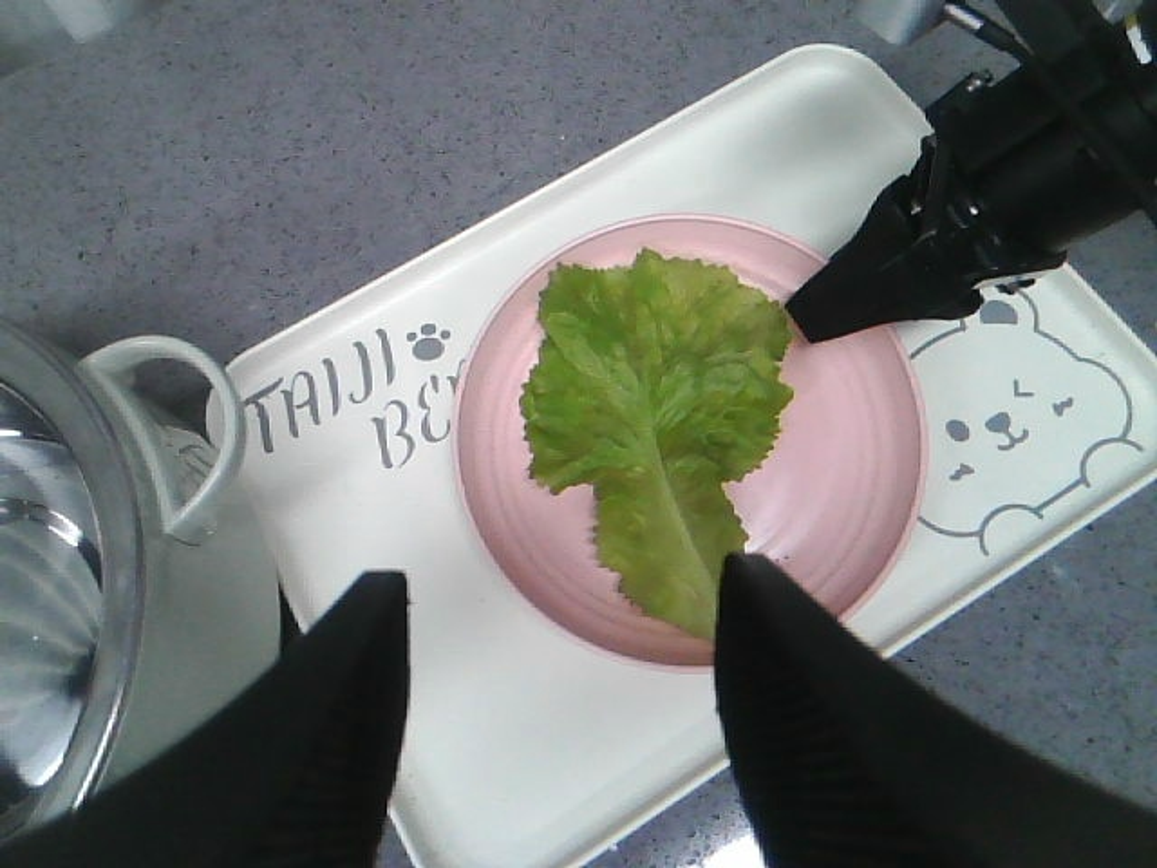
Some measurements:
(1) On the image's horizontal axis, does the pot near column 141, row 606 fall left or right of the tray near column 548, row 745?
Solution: Left.
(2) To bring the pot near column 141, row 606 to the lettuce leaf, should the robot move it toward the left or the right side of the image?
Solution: Right.
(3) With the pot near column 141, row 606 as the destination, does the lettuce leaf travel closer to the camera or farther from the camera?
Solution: Closer.
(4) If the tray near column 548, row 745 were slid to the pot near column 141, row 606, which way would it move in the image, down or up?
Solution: Up.
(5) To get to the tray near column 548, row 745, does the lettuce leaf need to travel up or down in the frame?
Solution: Down.
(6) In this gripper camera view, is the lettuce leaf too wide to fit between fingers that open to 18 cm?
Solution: No.
